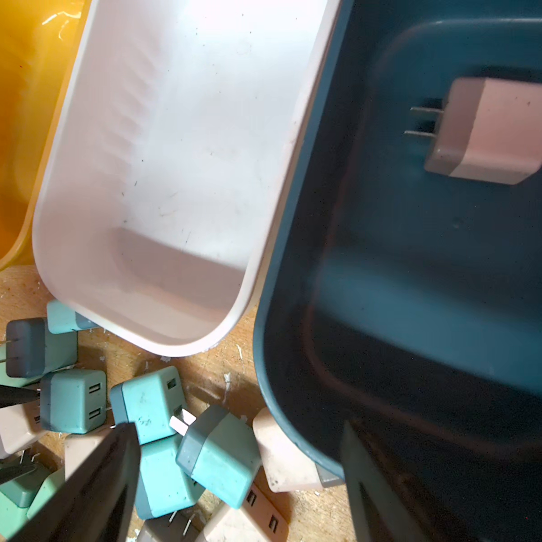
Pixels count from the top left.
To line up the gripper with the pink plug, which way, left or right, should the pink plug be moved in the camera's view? left
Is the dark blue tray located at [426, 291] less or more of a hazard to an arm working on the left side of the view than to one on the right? less
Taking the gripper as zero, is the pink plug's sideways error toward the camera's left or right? right
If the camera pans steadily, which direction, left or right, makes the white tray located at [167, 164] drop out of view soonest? right
